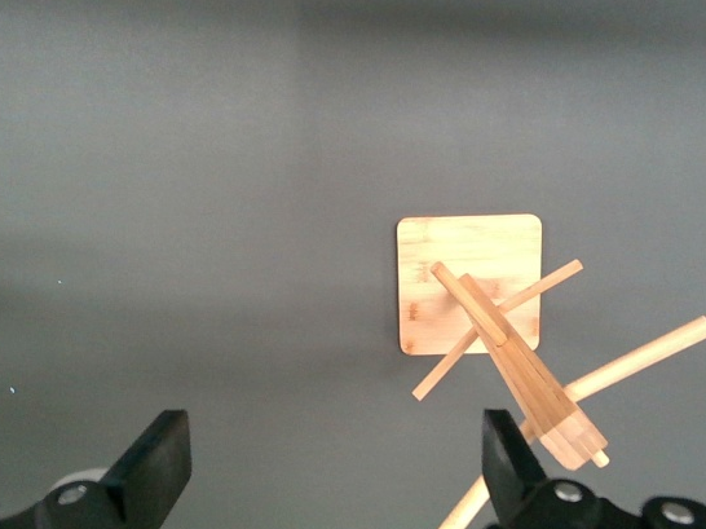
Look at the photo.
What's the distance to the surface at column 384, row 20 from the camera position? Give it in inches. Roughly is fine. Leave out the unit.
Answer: 21
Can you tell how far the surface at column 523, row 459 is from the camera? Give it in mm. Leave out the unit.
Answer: 121
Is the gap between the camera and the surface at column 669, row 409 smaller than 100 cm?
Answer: yes
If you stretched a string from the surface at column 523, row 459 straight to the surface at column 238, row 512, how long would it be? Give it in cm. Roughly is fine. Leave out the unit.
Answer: 62
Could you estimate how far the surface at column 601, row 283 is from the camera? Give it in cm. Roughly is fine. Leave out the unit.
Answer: 57
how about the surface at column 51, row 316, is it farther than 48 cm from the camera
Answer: yes
